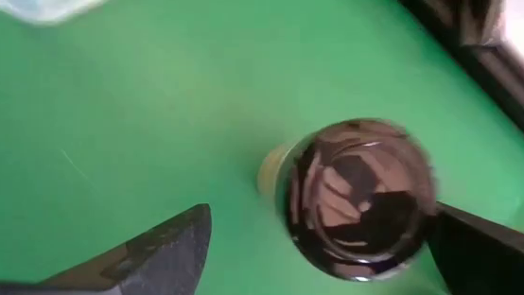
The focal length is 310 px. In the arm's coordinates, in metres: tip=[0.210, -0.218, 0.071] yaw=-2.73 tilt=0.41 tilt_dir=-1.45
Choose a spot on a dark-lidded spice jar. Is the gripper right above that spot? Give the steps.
Dark-lidded spice jar: at (358, 199)
Going straight down, the gripper lands at: (313, 219)
Error right in the picture ≈ 0.006 m
Error up in the picture ≈ 0.009 m
Picture right, in the arm's axes = (cos(yaw), sin(yaw)) = (cos(-2.73), sin(-2.73)) = (-0.916, -0.400)
Picture up, in the arm's axes = (-sin(yaw), cos(yaw)) = (0.400, -0.916)
Move = error right × picture right + error up × picture up = 0.006 × (-0.916, -0.400) + 0.009 × (0.400, -0.916) = (-0.002, -0.011) m
Goal = tip + move = (0.210, -0.218) + (-0.002, -0.011) = (0.208, -0.229) m
Distance to move = √((-0.002)² + (-0.011)²) = 0.011 m
Lined up (within 0.02 m)? 0.011 < 0.02, so yes
